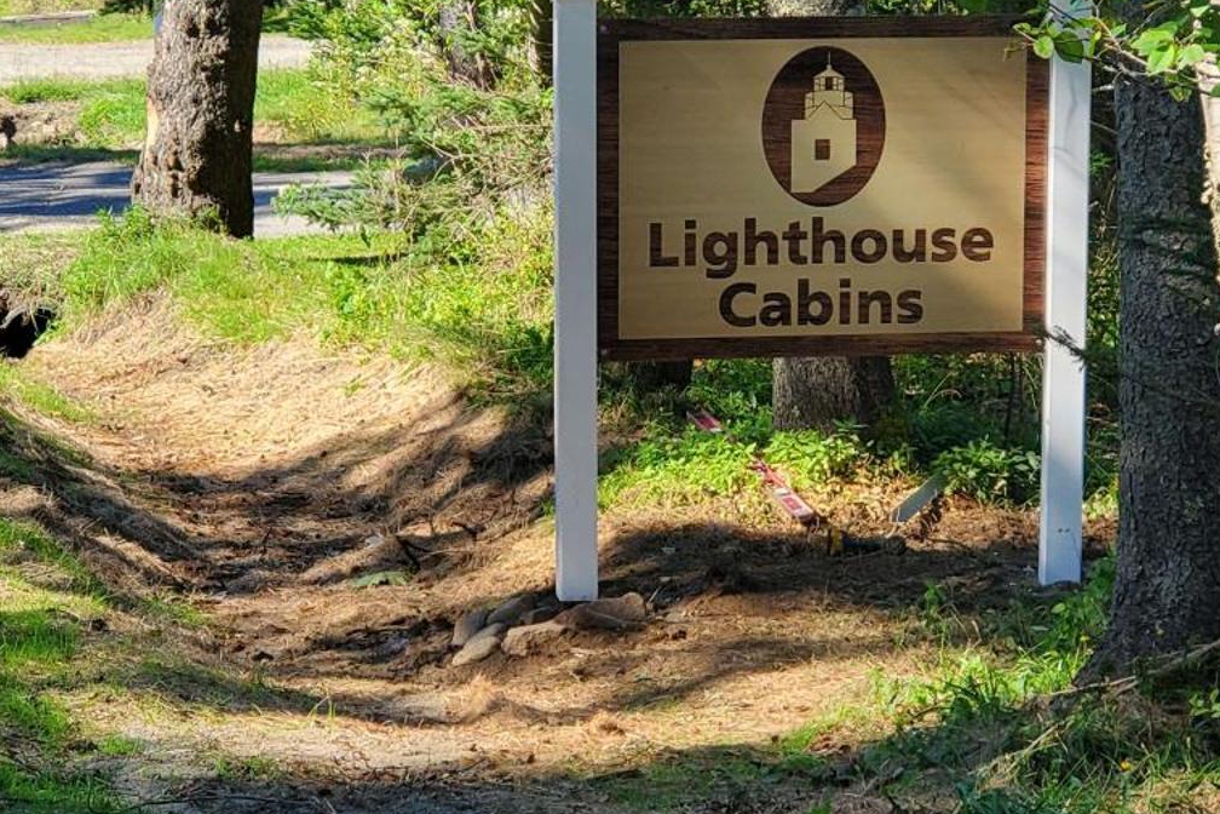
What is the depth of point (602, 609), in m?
8.539
